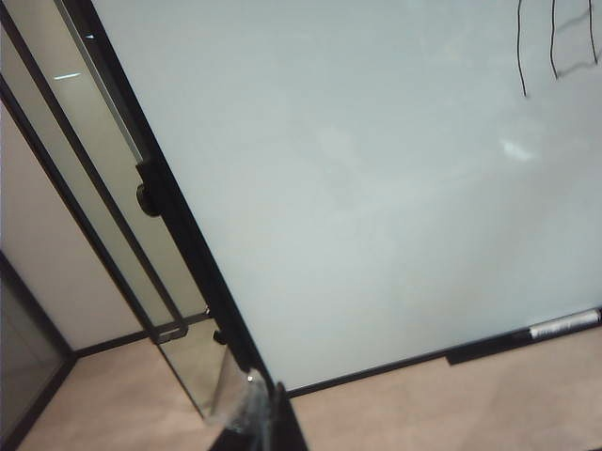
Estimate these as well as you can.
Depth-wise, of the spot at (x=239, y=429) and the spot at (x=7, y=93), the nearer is the spot at (x=239, y=429).
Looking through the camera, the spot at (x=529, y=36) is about 521 mm away.
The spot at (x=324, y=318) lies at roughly 683 mm from the camera.
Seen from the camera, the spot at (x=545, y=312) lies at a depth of 688 mm.
